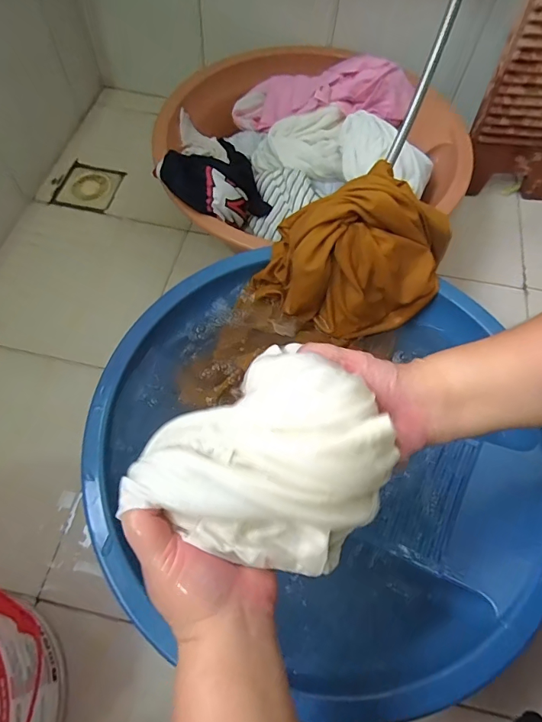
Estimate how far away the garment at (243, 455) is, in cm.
26.0
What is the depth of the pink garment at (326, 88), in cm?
72.2
